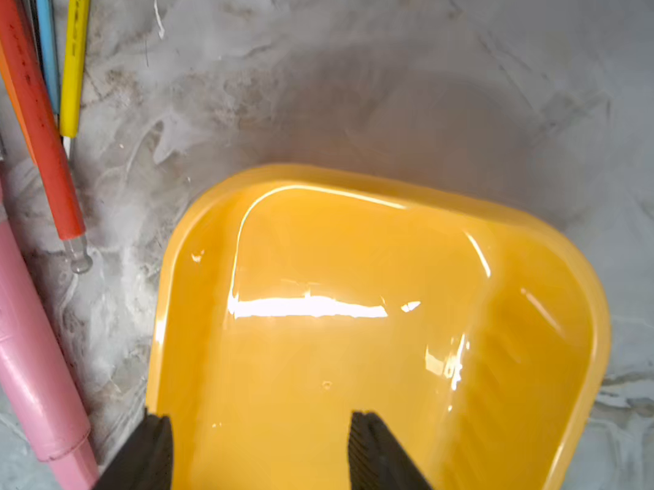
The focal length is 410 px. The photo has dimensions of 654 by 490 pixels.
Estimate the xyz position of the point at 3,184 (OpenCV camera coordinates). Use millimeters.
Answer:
(-186, -32, 210)

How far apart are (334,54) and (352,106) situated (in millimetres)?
25

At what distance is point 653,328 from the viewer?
0.238 m

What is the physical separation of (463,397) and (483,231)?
84 millimetres

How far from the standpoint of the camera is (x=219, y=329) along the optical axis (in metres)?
0.234

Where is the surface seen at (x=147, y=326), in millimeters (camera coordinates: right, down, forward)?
(-107, 45, 236)

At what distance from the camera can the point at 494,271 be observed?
0.220 metres

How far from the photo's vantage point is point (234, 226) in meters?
0.215

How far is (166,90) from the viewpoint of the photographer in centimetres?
19.7

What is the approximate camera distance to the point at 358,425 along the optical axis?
9.7cm

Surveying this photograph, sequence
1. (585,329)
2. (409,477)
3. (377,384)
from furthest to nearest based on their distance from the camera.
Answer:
(377,384), (585,329), (409,477)

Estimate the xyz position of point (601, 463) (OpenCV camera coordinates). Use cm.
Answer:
(14.5, 10.8, 26.3)

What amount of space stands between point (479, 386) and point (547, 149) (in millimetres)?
113

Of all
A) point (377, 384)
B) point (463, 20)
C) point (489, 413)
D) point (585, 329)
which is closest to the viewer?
point (585, 329)

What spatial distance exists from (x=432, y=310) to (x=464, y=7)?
13.8 cm

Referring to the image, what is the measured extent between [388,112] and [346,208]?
49 mm

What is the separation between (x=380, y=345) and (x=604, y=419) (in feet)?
0.404

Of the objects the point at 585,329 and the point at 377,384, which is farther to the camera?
the point at 377,384

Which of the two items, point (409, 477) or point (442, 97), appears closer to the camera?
point (409, 477)

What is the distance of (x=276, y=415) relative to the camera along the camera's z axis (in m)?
0.252

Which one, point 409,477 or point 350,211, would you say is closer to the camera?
point 409,477

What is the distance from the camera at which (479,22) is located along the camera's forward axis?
192 mm

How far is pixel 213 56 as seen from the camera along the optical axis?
0.632 ft
